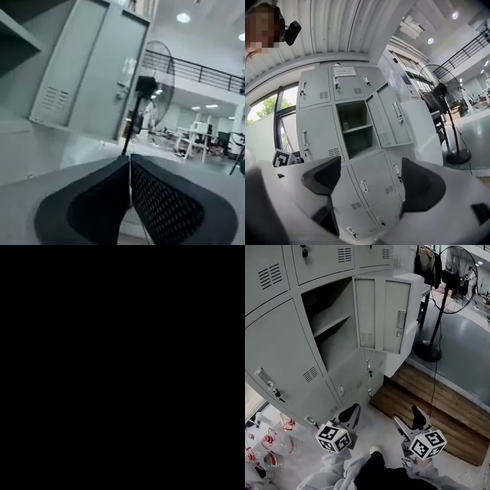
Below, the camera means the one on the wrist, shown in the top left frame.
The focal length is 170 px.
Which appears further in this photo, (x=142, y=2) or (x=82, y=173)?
(x=142, y=2)

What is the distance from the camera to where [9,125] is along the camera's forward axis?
34.0cm

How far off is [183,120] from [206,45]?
8.881ft

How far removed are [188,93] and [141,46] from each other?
537.7 centimetres

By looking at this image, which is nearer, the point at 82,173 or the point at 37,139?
the point at 82,173

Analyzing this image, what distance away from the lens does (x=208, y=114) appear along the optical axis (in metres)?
5.48

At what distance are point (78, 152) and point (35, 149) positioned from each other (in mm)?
307

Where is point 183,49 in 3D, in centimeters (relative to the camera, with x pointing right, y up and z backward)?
(211.7, 241.0, -510.9)

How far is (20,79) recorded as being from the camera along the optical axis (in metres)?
0.43

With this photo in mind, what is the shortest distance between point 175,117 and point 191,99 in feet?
3.01

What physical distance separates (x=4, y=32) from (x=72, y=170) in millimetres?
477

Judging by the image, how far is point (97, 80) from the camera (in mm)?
463

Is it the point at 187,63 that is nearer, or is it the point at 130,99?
the point at 130,99

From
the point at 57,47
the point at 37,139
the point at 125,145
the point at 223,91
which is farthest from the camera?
the point at 223,91

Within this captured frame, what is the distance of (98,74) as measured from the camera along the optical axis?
1.510ft

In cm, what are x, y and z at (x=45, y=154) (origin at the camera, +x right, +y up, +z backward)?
(-26.9, -12.2, -57.7)

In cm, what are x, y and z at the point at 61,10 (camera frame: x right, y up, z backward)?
(-19.3, 33.7, -41.5)

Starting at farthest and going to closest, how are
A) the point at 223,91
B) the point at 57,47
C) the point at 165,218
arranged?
the point at 223,91 → the point at 57,47 → the point at 165,218

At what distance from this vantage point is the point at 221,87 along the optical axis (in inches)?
209.12

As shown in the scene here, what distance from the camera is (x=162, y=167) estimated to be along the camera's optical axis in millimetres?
100

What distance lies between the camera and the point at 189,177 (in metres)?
0.09

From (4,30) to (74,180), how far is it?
447mm

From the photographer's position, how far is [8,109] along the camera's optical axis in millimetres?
433
